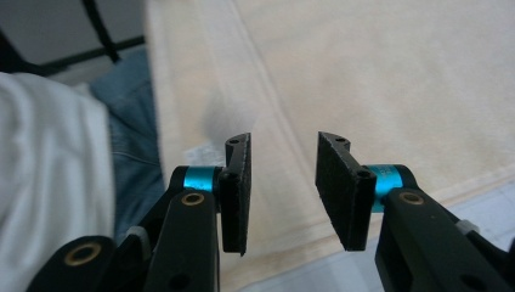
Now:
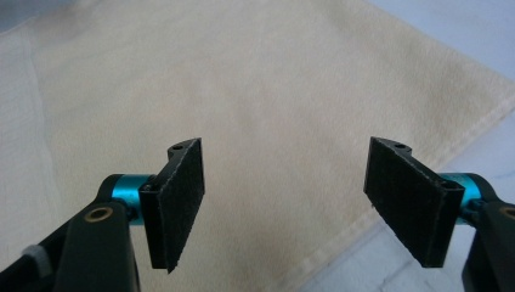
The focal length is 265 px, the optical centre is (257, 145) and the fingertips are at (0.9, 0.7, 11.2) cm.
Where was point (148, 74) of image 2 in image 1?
[334, 23]
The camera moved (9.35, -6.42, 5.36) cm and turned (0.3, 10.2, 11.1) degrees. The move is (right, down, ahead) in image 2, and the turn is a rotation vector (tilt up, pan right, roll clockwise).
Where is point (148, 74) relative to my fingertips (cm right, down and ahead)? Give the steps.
Same point in image 1: (334, 23)
Lens distortion: small
Corrected for the turn = (334, 23) rotated by (-0.3, -10.2, -11.1) degrees = (261, 20)
Disparity in x = 261 - 148 = 113 px
Pixels from centre = 261 - 257 = 4 px
Depth = (focal length * move right - pixels from centre * move ahead) / disparity = (265 * 9.35 - 4 * 5.36) / 113 = (2477.75 - 21.44) / 113 = 2456.31 / 113 = 21.7 cm
Right of the camera = (x - centre x) * depth / focal length = (148 - 257) * 21.7 / 265 = -8.9 cm
Down from the camera = (y - centre y) * depth / focal length = (74 - 145) * 21.7 / 265 = -5.8 cm
Offset = (right, down, depth) - fingertips = (-8.9, -5.8, 21.7) - (0.9, 0.7, 11.2) = (-9.8, -6.5, 10.5) cm
If I closed now, would that point be between the fingertips? no
